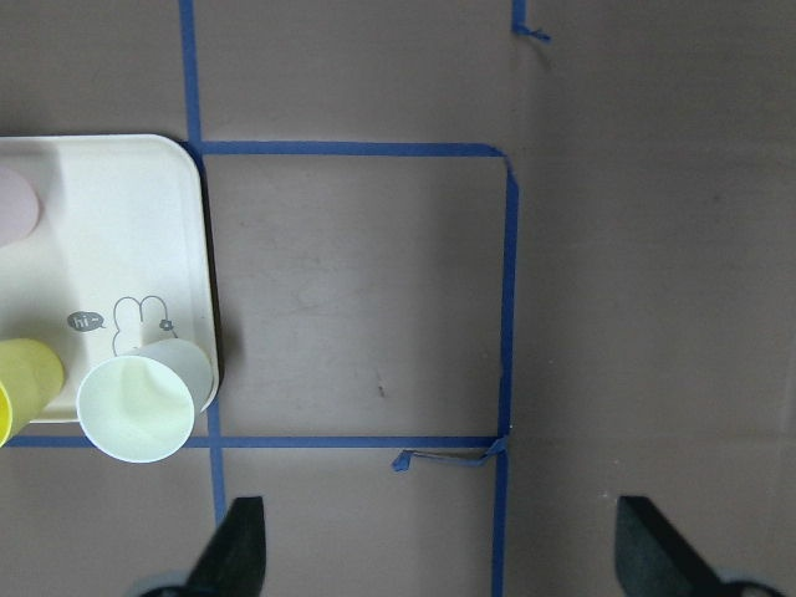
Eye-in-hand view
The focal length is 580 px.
Input: How far should I advance the hand so its fingertips are level with the cup at 142,398?
Output: Roughly 288 mm
Input: Is the tray at 108,279 leftward or rightward of the gripper?
Output: Left
Input: Tell me the distance between the camera and the tray at 108,279.
Output: Roughly 449 mm
Input: The gripper needs to line up with the cup at 142,398; what side-to-side move does that take?
Output: Left: 218 mm
Input: The tray at 108,279 relative to the end effector axis, up/down, as seen from the wrist camera?
Output: Up: 41 mm
